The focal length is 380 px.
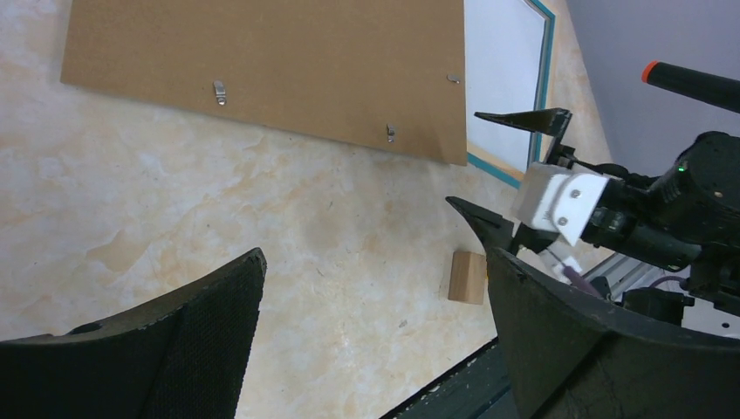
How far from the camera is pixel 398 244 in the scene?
0.436 m

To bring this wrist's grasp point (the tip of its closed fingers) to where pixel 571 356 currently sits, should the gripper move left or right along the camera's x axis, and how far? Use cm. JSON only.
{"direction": "right", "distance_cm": 4.4}

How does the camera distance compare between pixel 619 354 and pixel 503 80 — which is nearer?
pixel 619 354

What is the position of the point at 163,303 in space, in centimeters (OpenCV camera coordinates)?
(-5.2, 2.3, 9.1)

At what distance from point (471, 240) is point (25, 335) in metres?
0.442

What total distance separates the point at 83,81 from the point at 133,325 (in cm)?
30.2

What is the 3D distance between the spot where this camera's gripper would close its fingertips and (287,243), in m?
0.235

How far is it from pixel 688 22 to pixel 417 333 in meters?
0.670

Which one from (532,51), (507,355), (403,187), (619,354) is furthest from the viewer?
(532,51)

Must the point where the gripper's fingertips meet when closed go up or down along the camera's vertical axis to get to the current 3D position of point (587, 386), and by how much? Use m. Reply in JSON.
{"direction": "down", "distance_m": 0.017}

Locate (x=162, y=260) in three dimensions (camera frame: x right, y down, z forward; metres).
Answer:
(-0.178, 0.042, 0.311)

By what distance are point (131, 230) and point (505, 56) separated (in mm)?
548

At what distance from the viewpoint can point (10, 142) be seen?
0.889 ft

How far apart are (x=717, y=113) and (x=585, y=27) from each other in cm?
27.7

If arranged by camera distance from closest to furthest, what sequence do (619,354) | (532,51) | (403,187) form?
(619,354) → (403,187) → (532,51)

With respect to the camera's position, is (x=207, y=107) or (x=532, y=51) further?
(x=532, y=51)

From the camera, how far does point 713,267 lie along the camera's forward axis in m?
0.284

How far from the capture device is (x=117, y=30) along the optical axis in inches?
11.87

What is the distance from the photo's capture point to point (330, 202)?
39.8 centimetres

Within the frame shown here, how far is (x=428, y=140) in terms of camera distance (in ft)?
1.482

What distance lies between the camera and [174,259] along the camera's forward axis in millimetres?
316

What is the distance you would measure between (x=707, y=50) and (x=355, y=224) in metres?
0.652

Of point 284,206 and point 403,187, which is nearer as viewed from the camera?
point 284,206

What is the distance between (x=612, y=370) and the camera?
0.069m

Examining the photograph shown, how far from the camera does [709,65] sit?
0.607 m

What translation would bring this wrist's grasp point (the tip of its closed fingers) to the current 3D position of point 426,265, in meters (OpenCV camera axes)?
(0.060, 0.048, 0.303)

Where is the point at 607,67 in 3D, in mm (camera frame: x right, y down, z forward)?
(449, -275, 724)
